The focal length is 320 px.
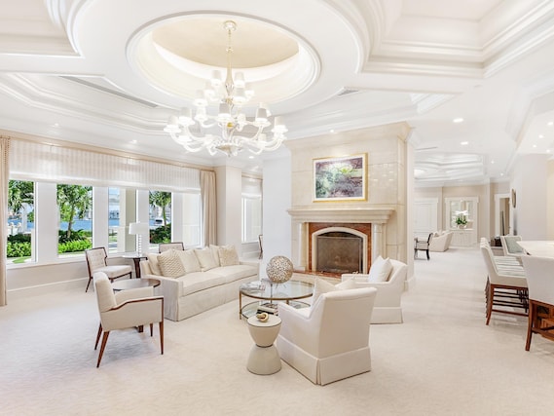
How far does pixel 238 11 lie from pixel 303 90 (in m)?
1.98

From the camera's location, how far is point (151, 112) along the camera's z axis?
6007 millimetres

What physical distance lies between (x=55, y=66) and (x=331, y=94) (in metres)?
3.31

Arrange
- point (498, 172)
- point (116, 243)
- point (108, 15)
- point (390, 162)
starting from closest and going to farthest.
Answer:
point (108, 15) < point (390, 162) < point (116, 243) < point (498, 172)

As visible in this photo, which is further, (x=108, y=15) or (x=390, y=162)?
(x=390, y=162)

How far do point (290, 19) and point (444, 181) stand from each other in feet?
43.6

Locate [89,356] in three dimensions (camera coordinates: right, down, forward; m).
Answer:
(-1.93, 1.52, 3.25)

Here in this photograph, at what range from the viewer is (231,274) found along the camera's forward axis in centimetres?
541

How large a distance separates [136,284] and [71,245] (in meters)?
3.25

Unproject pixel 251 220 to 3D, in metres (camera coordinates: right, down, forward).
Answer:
(-0.86, 0.43, 10.84)

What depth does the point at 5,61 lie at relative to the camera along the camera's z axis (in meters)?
3.16

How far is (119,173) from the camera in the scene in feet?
22.3

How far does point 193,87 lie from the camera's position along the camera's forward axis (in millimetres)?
4636

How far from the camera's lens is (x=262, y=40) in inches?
154

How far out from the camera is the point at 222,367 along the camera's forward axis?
3.01 m

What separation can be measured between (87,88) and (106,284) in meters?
3.46

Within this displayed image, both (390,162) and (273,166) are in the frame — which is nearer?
(390,162)

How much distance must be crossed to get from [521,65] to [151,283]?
5.01 meters

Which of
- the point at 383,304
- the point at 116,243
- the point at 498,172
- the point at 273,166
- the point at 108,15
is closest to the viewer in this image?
the point at 108,15

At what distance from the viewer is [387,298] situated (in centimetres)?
417

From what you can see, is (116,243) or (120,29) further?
(116,243)

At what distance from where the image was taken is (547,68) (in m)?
3.46

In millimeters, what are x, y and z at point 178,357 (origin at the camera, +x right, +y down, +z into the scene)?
(-1004, 1522, 3238)
